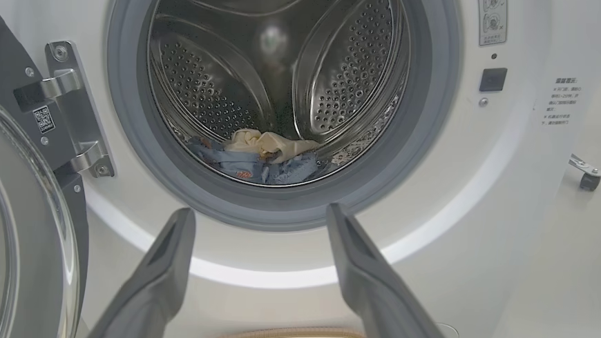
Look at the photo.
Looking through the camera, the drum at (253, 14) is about 23.5 inches away.
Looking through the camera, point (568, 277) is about 29.3 inches away.
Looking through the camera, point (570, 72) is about 12.8 inches away.
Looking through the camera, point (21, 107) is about 9.4 inches away.
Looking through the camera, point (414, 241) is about 16.2 inches away.
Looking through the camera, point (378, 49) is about 25.9 inches away.
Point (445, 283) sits 17.4 inches from the camera.
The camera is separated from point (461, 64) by 13.1 inches.
